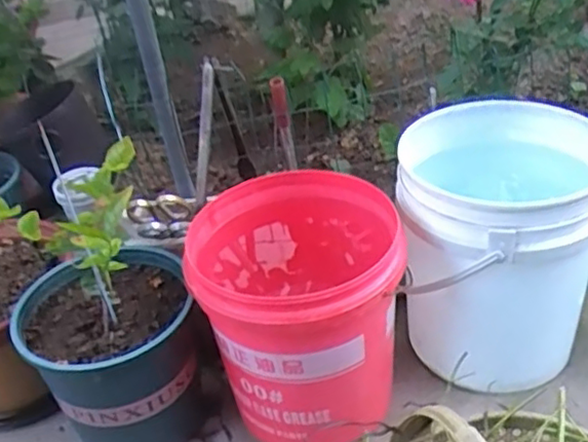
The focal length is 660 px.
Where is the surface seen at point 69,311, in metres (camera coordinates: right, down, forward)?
(-0.337, 0.136, 0.989)

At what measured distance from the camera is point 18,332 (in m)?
0.947

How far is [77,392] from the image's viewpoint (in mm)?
903

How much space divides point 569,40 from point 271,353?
73.1 centimetres

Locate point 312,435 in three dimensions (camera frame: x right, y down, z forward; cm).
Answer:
(2.7, 31.4, 97.5)

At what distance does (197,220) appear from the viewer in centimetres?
96.2

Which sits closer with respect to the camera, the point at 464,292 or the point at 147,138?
the point at 464,292

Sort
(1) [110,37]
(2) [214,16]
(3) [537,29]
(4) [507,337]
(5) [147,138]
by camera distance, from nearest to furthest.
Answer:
(4) [507,337] → (3) [537,29] → (5) [147,138] → (1) [110,37] → (2) [214,16]

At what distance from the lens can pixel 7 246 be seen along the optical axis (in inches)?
46.35

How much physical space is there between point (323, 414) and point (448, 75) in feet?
2.053

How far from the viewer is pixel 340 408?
946 millimetres

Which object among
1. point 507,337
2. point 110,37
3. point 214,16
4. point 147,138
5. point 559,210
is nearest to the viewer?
point 559,210

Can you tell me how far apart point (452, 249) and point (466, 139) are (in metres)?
0.226

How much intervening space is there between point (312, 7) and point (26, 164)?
664mm

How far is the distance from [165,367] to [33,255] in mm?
393

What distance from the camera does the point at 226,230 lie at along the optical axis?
1.038 meters

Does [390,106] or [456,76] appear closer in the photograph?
[456,76]

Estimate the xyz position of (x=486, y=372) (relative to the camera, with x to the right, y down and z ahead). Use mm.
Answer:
(294, 231, 1018)

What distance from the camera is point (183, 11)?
75.59 inches

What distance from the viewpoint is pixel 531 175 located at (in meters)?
0.964

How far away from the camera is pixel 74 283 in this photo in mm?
1026

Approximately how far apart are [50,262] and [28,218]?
0.249m

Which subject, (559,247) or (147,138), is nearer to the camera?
(559,247)
